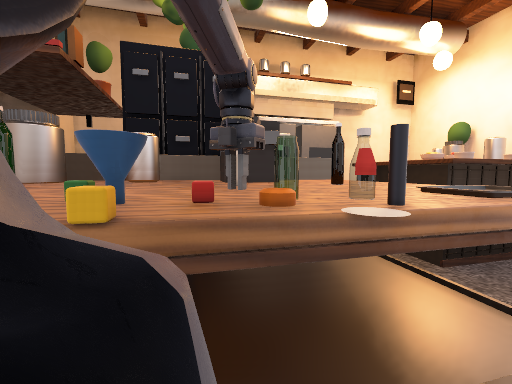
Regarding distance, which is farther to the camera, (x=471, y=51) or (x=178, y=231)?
(x=471, y=51)

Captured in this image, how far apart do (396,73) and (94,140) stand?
18.747 ft

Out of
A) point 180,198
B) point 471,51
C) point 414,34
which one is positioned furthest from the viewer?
point 471,51

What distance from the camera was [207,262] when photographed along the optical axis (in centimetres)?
33.7

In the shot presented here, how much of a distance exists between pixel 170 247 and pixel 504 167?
142.56 inches

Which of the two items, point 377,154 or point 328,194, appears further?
point 377,154

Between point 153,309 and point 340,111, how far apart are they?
499.2 cm

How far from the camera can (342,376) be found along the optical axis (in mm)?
657

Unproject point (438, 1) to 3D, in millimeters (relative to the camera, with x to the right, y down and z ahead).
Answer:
(2416, -2522, 3329)

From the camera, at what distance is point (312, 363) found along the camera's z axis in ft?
2.30

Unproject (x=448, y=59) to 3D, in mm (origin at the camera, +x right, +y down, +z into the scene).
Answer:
(2617, -1801, 3418)

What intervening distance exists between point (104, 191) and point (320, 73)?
15.674 feet

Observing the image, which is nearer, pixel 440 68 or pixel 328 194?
pixel 328 194

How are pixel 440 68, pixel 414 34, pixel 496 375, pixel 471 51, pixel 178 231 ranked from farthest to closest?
pixel 471 51 → pixel 440 68 → pixel 414 34 → pixel 496 375 → pixel 178 231

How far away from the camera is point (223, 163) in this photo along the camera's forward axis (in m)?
1.51

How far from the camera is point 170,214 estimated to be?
364mm

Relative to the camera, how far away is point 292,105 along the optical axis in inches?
157.73

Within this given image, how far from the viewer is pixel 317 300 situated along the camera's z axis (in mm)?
1045

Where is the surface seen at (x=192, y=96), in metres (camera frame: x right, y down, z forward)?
(-0.459, -0.691, 1.819)

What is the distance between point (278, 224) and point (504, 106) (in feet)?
15.78

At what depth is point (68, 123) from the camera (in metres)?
3.36

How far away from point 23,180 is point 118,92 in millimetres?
2887

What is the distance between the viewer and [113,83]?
359.1cm
